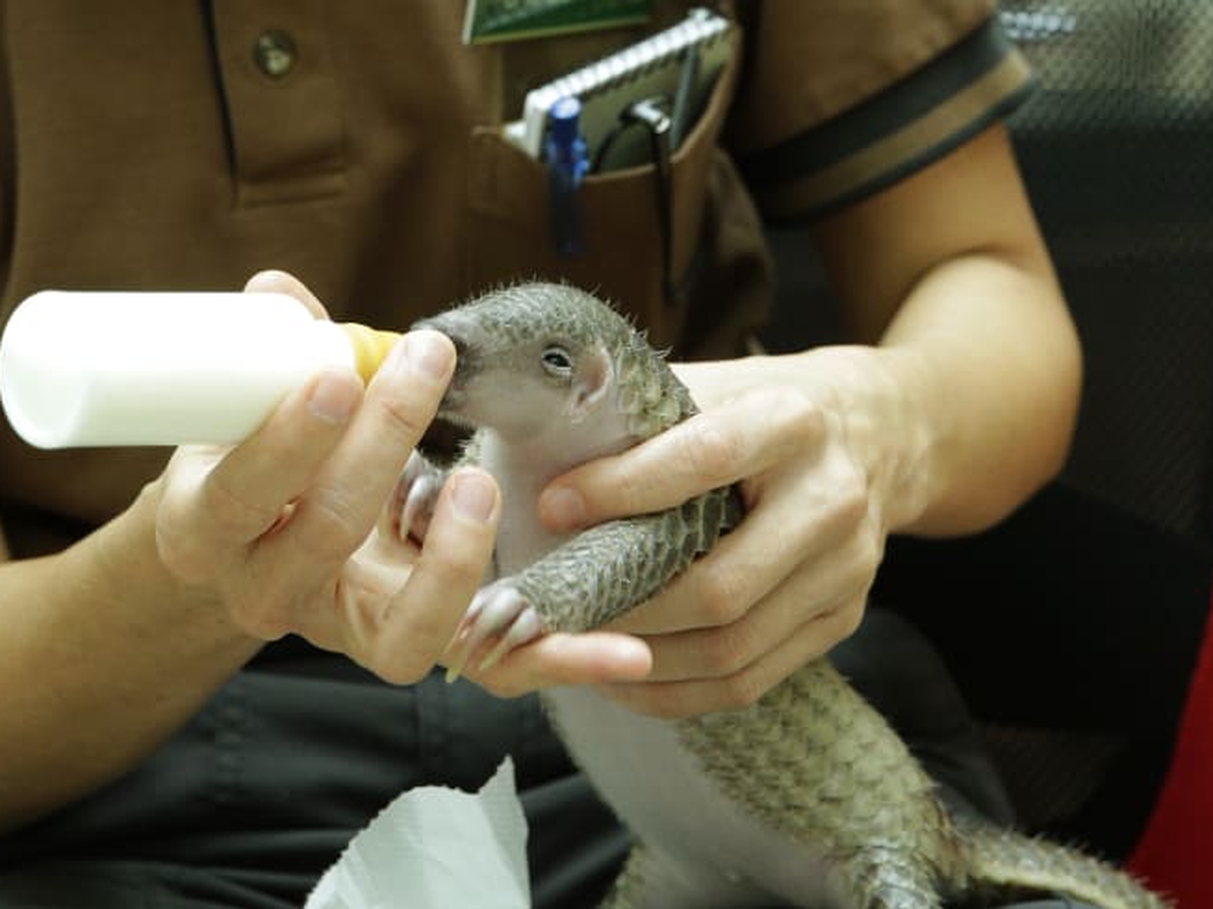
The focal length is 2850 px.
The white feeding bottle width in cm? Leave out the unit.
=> 4.1
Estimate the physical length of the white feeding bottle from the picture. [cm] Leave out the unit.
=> 10.8
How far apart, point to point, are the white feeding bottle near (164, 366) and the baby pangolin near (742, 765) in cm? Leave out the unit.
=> 30.7
